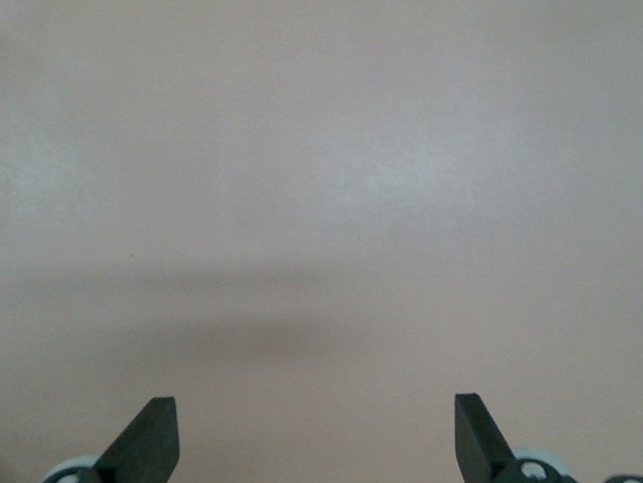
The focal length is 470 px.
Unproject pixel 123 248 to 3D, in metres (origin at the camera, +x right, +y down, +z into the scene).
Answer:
(-0.256, 0.009, 0.624)

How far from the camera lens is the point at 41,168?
0.62 metres

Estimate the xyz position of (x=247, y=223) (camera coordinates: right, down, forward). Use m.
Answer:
(-0.095, -0.024, 0.615)

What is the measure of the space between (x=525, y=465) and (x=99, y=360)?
2.095ft

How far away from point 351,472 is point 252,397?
168mm

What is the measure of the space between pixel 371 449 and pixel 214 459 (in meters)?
0.21

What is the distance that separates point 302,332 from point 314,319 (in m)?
0.02

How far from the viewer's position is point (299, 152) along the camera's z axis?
606 millimetres

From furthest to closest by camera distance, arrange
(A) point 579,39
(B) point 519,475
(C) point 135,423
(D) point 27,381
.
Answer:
(D) point 27,381, (A) point 579,39, (C) point 135,423, (B) point 519,475

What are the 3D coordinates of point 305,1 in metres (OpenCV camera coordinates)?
(-0.020, -0.306, 0.592)

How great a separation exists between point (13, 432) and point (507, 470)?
28.58 inches

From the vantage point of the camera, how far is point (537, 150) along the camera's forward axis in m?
0.59

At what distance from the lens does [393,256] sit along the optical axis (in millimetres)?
611

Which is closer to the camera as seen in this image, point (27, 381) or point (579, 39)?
point (579, 39)

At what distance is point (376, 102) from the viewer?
597mm

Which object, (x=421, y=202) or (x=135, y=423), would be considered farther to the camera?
(x=421, y=202)

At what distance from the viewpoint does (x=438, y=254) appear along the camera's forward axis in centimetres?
60.9

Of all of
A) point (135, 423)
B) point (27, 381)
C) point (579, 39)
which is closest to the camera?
point (135, 423)

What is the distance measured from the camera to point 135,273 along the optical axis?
24.63 inches

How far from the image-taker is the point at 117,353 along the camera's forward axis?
2.080 ft

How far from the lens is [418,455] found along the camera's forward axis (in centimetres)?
62.8

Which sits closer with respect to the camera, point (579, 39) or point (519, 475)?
point (519, 475)

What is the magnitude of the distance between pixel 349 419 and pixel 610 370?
14.06 inches
